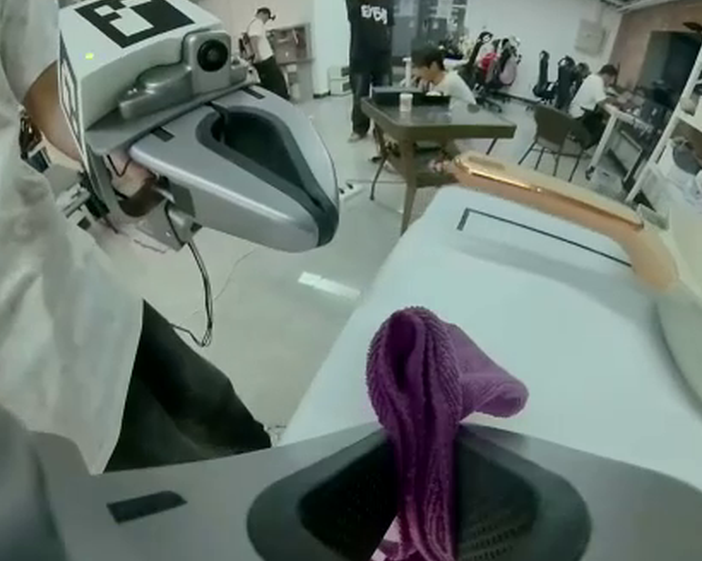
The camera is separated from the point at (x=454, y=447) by 7.5 cm.
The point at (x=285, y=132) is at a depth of 13.0 cm.
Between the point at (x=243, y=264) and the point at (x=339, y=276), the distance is 56.9 cm.
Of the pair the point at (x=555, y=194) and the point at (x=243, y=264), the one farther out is the point at (x=243, y=264).
